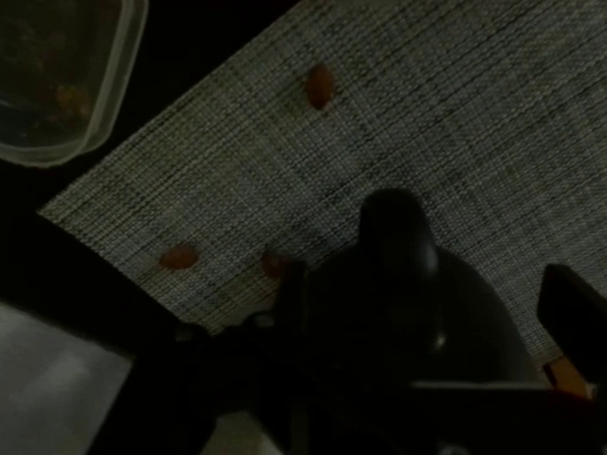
From the lens, the surface at (402,21) is about 18.2 centimeters away.
The scene depth at the surface at (356,109) is 19.9 centimeters.
A straight line from the surface at (356,109) to the surface at (555,60) would be 8.8 centimeters long.
